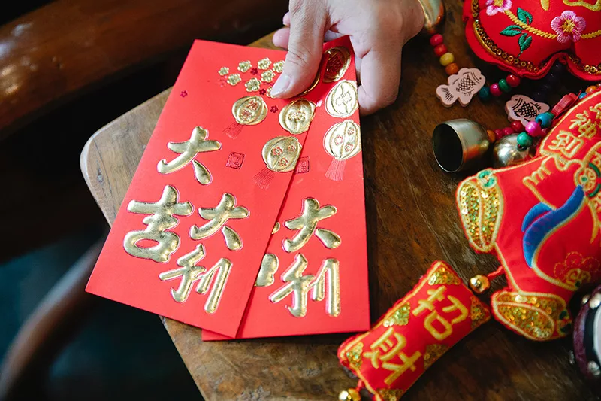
Longest side of the red envelope at (318, 229) — how long?
A. 0.16 m
B. 0.05 m
C. 0.29 m
D. 0.09 m
A. 0.16 m
In the real world, how wide is the red cushion with gold text at (413, 334)?
A. 0.03 m
B. 0.05 m
A. 0.03 m
Along the viewing direction, how far away is the red cushion with gold text at (413, 334)?
A. 0.27 m
B. 0.62 m
C. 0.41 m
A. 0.27 m
